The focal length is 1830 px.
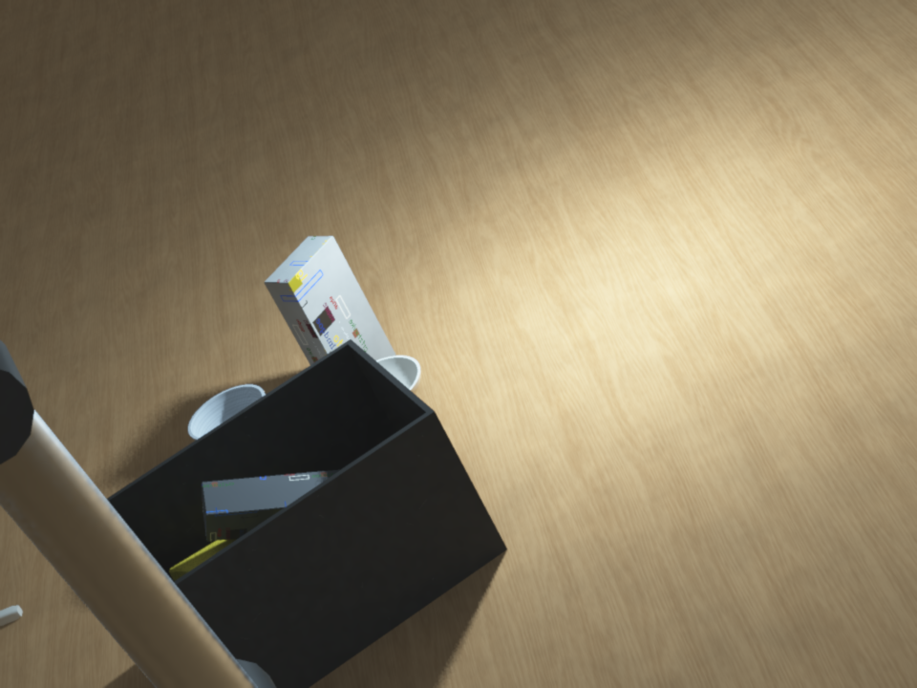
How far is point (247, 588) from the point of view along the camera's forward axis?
1.604 metres

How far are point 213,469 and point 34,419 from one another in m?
0.556

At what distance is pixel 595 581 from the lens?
162.1cm

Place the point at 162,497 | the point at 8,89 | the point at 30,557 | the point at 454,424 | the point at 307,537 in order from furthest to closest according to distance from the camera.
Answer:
the point at 8,89
the point at 30,557
the point at 454,424
the point at 162,497
the point at 307,537

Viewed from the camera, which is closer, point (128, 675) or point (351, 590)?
point (351, 590)

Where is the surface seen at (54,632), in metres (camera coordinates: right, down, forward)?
(-0.421, 0.300, 1.912)

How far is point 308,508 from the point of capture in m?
1.604

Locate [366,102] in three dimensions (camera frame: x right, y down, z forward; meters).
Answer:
(-0.137, -0.358, 2.723)

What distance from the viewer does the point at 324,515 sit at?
1.613 meters

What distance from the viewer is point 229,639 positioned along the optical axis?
1.613m

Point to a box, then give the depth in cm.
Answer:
(325, 302), 199.7 cm

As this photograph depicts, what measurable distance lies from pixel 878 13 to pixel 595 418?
76.7 cm

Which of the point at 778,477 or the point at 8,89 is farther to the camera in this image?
the point at 8,89

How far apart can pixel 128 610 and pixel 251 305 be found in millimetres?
1082

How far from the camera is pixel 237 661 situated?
53.74 inches

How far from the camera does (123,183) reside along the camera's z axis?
2.860 meters

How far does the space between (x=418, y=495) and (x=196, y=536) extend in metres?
0.265

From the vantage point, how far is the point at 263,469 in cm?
179.5
